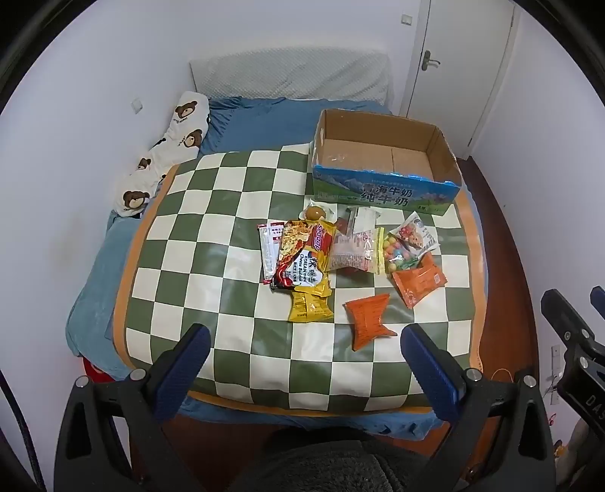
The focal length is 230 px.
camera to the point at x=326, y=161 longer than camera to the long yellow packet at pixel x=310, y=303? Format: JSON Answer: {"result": true}
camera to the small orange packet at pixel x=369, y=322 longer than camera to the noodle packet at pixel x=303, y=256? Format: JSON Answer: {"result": false}
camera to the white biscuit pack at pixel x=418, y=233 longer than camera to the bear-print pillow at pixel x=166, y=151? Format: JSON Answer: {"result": false}
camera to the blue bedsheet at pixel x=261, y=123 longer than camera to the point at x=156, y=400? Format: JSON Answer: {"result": true}
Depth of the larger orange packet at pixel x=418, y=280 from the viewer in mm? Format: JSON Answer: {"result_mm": 378}
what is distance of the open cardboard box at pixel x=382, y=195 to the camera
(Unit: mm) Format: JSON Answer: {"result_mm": 428}
